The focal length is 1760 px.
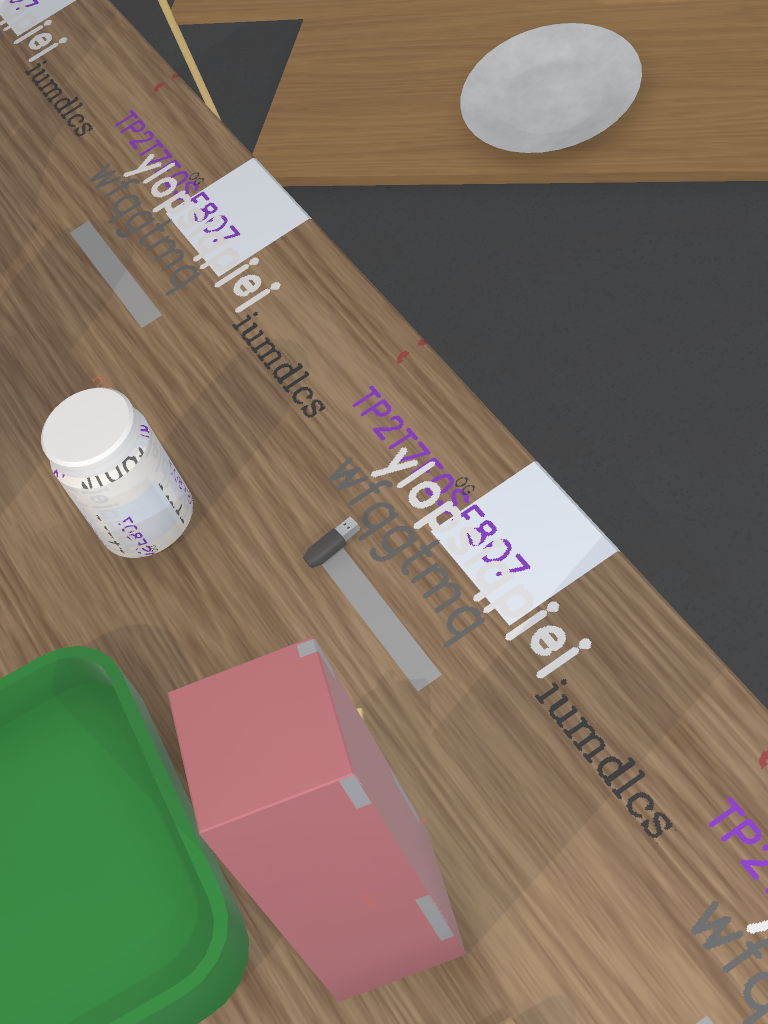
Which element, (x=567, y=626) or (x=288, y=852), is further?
(x=567, y=626)

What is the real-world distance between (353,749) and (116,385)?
48.4 cm

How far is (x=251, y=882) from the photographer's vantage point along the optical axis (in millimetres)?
754

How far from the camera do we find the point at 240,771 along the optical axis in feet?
2.37

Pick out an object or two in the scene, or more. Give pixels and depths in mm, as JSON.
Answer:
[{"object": "jar", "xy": [117, 472], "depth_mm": 998}, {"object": "box", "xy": [314, 819], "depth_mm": 727}]

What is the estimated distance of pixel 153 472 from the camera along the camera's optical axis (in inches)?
40.04

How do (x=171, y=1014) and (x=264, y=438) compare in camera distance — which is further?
(x=264, y=438)

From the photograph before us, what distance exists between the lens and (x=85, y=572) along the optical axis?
1.07 meters

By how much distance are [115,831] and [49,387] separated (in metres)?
0.34

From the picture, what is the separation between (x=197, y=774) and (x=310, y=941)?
0.13 metres

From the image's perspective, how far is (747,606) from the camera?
1719mm

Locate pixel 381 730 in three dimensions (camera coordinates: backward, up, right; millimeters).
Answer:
(-952, -118, -1)

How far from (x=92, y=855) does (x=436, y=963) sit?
20.6 cm

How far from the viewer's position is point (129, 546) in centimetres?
104.8

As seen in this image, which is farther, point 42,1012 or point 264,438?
point 264,438

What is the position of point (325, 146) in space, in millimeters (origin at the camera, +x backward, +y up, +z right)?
(-2236, 465, -75)

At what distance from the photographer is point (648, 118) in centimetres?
211.2

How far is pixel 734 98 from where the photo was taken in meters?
2.09
